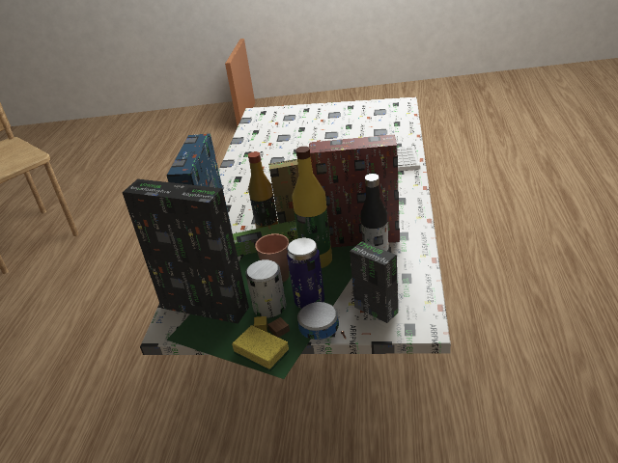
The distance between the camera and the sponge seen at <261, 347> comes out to 1.18 metres.
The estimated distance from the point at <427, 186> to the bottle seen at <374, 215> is 0.41 metres.
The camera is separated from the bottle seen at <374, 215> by 1.30 metres.
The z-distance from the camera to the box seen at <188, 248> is 1.20 metres.
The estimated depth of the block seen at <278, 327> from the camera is 1.23 metres.
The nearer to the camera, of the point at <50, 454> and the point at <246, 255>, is the point at <246, 255>.
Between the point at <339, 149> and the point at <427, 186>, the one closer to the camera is the point at <339, 149>.
